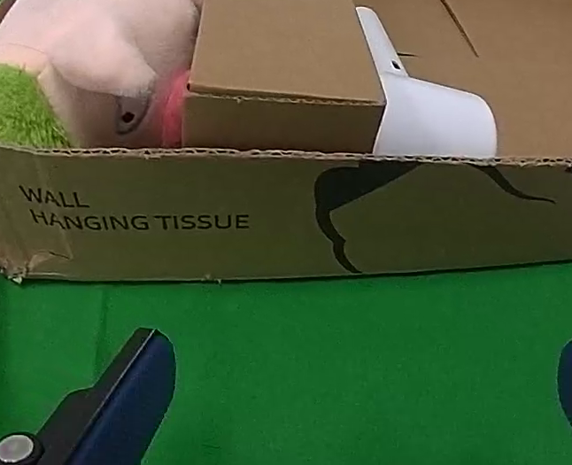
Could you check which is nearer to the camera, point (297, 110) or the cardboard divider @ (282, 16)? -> point (297, 110)
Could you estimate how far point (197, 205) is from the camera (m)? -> 0.176 m
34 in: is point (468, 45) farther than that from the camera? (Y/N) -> N
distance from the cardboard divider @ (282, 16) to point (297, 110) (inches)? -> 2.0 in
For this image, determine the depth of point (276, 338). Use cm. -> 20.4 cm
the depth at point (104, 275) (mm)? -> 207 mm
